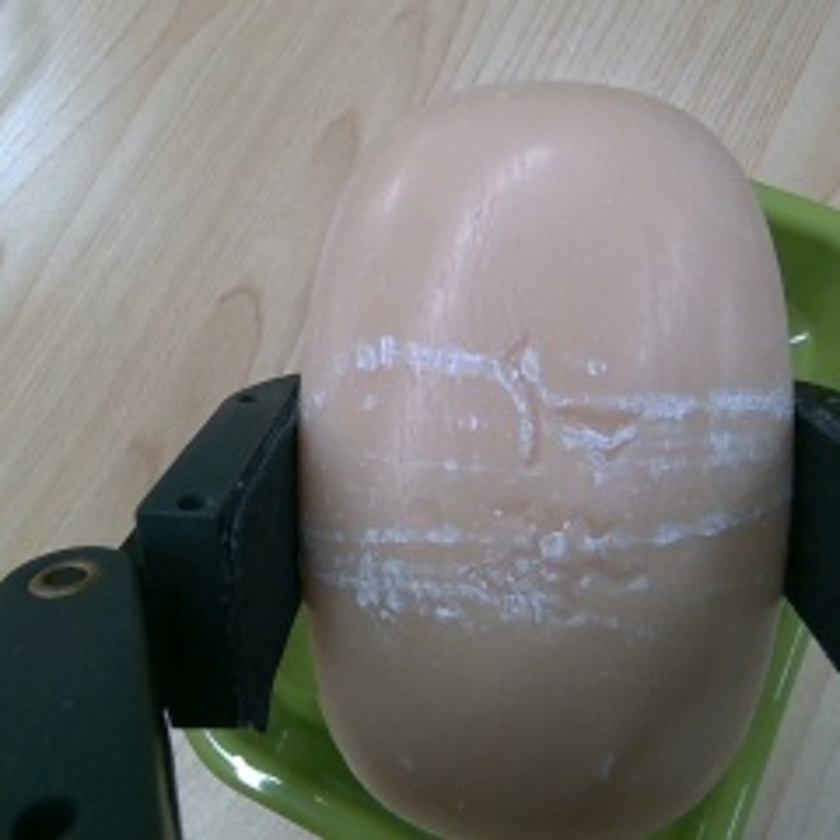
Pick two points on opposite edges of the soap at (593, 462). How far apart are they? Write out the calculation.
Physical size ≈ 5.0 cm
Edges: (299, 462), (789, 462)
Size in pixels = 789 - 299 = 490 px
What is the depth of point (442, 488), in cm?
7.0
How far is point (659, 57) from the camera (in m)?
0.183
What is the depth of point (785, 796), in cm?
14.2
